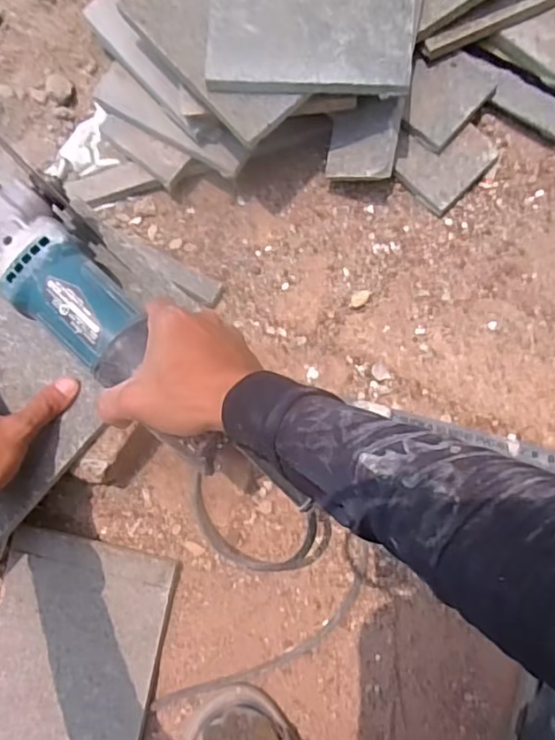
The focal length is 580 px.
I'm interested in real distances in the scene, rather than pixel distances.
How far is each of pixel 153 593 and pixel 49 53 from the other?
0.49 meters

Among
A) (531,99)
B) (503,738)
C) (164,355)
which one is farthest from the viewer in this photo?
(531,99)

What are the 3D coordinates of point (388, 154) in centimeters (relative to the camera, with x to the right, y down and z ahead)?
(8.7, -16.9, 49.5)

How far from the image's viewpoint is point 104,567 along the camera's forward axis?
485 millimetres

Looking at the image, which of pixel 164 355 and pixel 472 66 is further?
pixel 472 66

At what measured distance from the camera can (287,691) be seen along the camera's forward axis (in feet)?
1.54

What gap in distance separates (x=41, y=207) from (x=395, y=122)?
280mm

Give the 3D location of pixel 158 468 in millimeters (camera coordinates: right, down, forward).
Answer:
(-109, 91, 521)

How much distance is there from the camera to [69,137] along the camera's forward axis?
0.55 meters

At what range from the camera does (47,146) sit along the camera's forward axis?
0.55m

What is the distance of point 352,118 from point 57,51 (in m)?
0.28

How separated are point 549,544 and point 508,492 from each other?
27 mm

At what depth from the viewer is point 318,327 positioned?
525 millimetres

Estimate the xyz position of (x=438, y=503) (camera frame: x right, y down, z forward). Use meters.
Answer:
(0.068, 0.057, 0.245)

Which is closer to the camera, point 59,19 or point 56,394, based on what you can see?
point 56,394

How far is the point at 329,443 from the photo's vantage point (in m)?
0.28

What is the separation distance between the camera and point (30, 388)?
1.526 ft

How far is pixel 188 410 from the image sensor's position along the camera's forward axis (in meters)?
0.33

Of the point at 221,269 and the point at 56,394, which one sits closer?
the point at 56,394

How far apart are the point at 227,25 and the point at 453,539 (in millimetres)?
409

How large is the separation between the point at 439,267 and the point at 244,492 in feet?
0.84

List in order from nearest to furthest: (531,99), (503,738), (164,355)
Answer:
(164,355), (503,738), (531,99)

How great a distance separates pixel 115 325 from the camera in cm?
38.7
